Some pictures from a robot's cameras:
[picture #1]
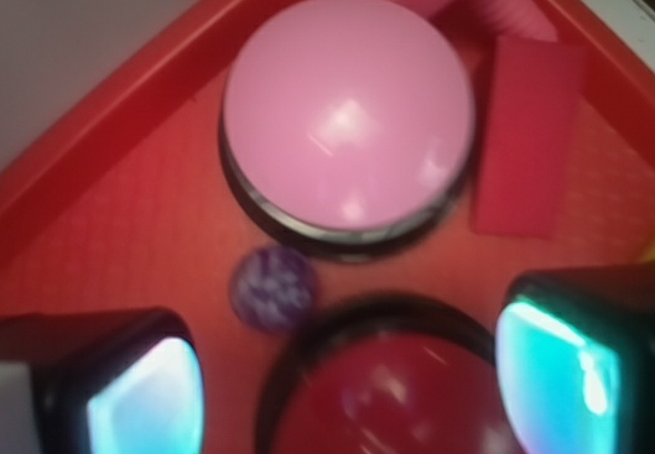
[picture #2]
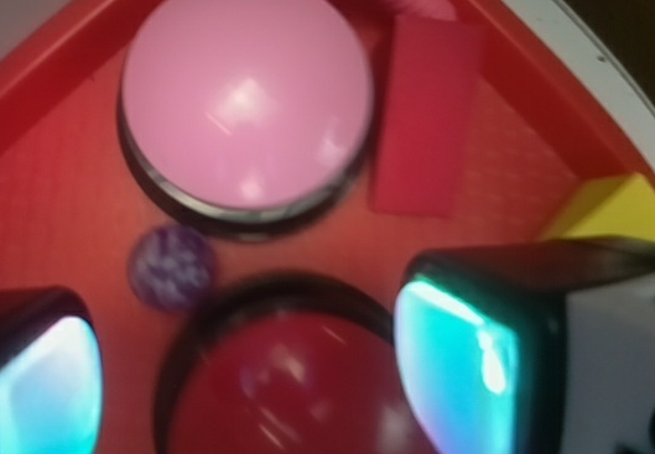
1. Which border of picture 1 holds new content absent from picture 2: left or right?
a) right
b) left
b)
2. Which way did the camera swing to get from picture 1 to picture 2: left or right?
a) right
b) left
a)
